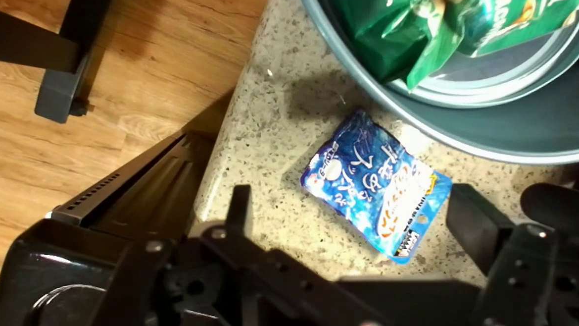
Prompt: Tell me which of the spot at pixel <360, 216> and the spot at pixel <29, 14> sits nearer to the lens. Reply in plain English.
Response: It's the spot at pixel <360, 216>.

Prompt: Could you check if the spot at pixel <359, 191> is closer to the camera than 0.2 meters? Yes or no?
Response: No.

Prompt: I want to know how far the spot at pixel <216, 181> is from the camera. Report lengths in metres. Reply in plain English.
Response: Looks like 0.287 meters.

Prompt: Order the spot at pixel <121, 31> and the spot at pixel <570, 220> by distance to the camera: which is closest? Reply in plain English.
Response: The spot at pixel <570, 220>.

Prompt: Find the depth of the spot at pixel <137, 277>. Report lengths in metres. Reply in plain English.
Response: Estimated at 0.094 meters.

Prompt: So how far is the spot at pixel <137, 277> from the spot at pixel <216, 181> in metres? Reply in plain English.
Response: 0.195 meters

